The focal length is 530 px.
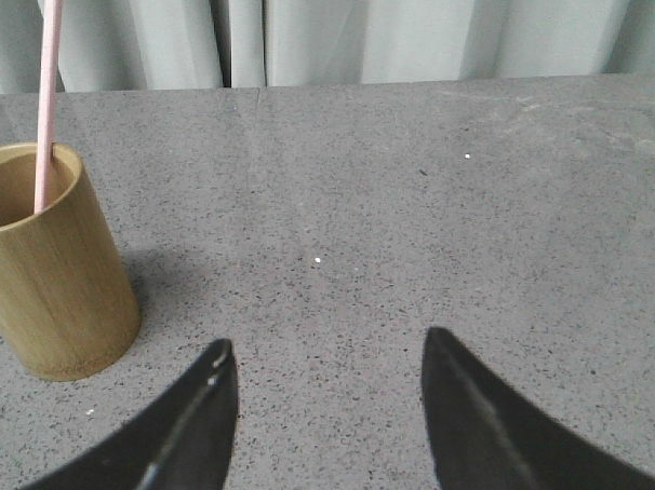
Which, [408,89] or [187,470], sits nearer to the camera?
[187,470]

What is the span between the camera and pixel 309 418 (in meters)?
0.323

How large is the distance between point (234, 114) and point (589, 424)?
45.0cm

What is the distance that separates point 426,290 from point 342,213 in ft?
0.360

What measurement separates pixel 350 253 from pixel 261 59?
316 millimetres

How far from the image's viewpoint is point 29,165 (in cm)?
31.7

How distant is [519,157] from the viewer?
1.716 feet

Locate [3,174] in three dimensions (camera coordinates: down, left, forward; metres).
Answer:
(-0.042, 0.190, 0.314)

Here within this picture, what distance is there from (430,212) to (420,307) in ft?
0.359

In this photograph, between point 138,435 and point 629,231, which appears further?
point 629,231

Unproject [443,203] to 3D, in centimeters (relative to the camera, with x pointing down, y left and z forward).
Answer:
(-3.7, -10.3, 47.2)

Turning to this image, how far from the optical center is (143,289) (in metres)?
0.400

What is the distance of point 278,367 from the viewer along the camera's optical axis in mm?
349

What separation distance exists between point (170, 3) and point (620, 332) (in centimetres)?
53.1

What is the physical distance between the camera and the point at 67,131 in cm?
56.9

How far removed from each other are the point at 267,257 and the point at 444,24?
0.373m

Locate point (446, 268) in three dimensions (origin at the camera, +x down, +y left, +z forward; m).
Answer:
(0.018, -0.092, 0.413)

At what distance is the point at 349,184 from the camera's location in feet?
1.620

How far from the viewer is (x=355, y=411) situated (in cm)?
32.6

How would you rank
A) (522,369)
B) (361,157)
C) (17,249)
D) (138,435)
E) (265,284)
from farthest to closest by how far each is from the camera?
(361,157)
(265,284)
(522,369)
(17,249)
(138,435)

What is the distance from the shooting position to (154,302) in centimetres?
39.0

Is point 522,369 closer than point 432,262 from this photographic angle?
Yes

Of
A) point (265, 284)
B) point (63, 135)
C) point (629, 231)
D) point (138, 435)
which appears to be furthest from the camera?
point (63, 135)
